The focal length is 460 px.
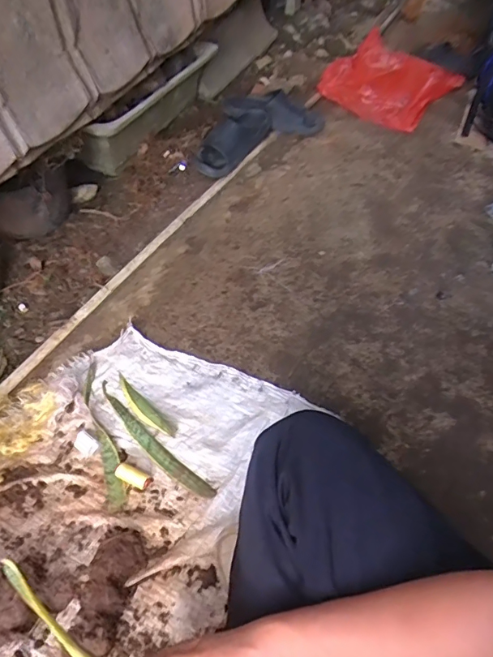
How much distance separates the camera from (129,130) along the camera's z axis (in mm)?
1075

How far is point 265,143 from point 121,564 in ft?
3.50

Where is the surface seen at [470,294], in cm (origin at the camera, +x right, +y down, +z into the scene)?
(50.0, -7.7, 102.3)

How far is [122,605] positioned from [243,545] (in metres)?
0.23

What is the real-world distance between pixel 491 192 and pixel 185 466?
1145 mm

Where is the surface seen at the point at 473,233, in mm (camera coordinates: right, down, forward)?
(574, -241, 1161)

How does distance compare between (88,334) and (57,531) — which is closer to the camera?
(57,531)

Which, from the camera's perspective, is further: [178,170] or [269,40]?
[269,40]

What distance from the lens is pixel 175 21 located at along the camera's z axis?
3.189 ft

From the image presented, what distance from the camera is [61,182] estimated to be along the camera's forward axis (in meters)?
1.00

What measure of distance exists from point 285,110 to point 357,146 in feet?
0.75

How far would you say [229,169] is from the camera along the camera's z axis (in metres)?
1.18

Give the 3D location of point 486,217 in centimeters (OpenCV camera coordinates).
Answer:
(63.0, -29.0, 120.2)

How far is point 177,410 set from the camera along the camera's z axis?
82.0 cm

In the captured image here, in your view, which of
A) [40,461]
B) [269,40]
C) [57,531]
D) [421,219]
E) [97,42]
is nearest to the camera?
[57,531]

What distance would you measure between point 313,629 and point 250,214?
0.91 metres

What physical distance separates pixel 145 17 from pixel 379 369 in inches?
32.77

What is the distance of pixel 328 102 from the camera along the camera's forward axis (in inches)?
55.19

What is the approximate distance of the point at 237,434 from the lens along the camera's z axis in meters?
0.79

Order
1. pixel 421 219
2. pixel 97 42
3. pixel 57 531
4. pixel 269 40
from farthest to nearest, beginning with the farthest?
pixel 269 40 → pixel 421 219 → pixel 97 42 → pixel 57 531

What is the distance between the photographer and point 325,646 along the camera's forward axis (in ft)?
1.34

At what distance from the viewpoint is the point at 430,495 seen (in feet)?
2.46

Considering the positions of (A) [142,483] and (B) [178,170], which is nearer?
(A) [142,483]
